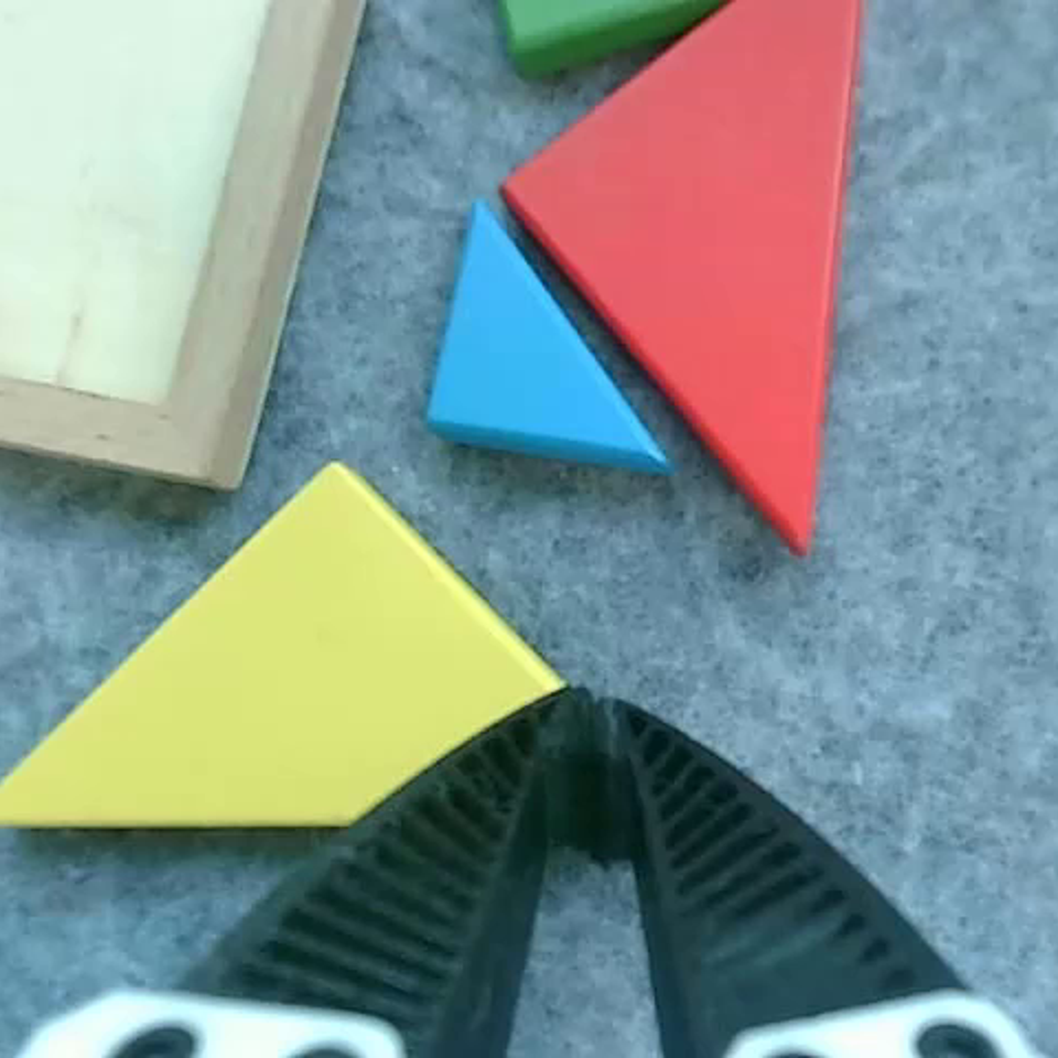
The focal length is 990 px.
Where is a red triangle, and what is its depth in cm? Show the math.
Pixel: (686, 203)
Endpoints: (550, 250), (833, 277)
Apparent span = sqrt((833 - 550)^2 + (277 - 250)^2) = 284 px
Actual span: about 3.9 cm
Depth = focal length * actual span / apparent span = 990 * 3.9 / 284 = 13.6 cm
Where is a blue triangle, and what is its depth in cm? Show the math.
Pixel: (521, 384)
Endpoints: (439, 431), (576, 334)
Apparent span = sqrt((576 - 439)^2 + (431 - 334)^2) = 168 px
Actual span: about 2.3 cm
Depth = focal length * actual span / apparent span = 990 * 2.3 / 168 = 13.6 cm
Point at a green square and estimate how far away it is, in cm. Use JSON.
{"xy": [554, 34], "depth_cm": 14.5}
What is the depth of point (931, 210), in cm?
14.6
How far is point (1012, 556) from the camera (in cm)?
13.9
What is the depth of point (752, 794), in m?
0.106
